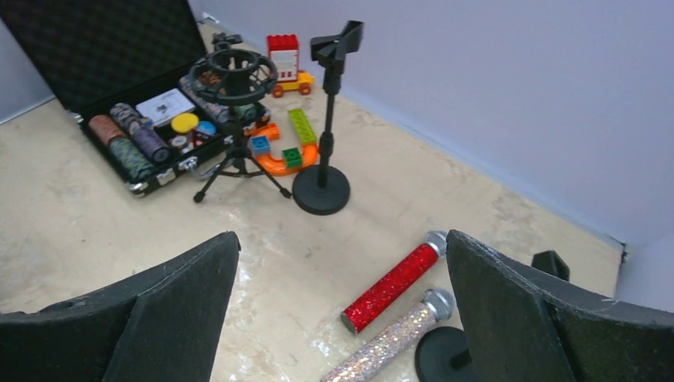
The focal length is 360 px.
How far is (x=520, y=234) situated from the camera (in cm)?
67.4

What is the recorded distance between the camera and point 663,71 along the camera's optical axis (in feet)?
1.646

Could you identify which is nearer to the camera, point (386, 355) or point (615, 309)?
point (615, 309)

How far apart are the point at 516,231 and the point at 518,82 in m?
0.274

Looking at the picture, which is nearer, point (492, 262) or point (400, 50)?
point (492, 262)

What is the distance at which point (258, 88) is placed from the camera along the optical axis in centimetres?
38.4

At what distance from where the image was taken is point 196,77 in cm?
39.8

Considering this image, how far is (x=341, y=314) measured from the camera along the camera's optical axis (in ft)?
1.749

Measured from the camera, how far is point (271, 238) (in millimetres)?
616

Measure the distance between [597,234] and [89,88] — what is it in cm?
102.8

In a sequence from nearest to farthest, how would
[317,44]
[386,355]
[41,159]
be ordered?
[317,44], [386,355], [41,159]

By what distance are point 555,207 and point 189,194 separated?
2.345 feet

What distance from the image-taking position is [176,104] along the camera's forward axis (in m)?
0.739

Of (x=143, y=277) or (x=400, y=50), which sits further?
(x=400, y=50)

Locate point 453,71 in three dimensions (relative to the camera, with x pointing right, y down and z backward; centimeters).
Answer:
(22.5, -23.0, -68.7)

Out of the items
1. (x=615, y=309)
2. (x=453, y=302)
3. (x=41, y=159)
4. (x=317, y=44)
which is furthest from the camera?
(x=41, y=159)

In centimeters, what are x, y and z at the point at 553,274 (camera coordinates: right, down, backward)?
(18.6, 7.2, -30.3)

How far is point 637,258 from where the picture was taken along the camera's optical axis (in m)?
0.665

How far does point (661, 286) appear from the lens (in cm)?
56.7

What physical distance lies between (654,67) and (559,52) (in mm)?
126

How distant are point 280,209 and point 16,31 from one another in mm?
507

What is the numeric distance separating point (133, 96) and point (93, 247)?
0.323 meters

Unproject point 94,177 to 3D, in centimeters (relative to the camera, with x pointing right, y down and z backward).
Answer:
(-43.5, -2.4, -65.0)
